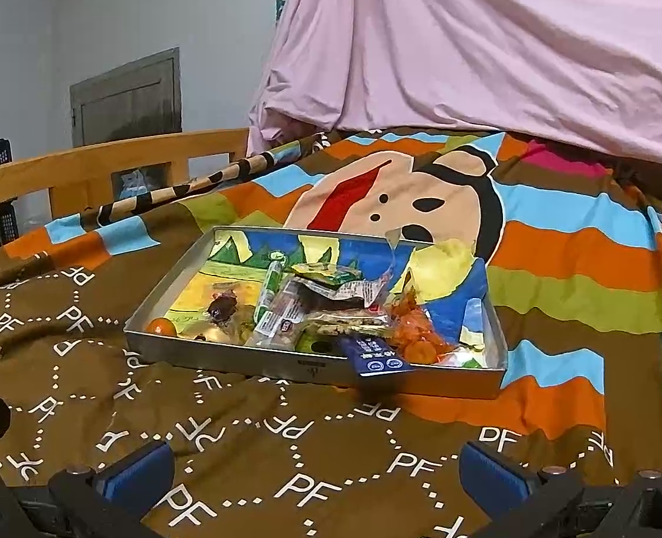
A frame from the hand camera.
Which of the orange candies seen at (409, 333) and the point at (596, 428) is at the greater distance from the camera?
The orange candies seen at (409, 333)
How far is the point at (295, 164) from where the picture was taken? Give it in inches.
About 31.3 in
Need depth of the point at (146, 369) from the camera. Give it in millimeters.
About 371 mm
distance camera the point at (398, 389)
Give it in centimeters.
About 36.8 cm
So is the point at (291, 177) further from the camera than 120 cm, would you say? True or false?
False
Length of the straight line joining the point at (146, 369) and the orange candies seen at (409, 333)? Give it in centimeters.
About 24.3 cm
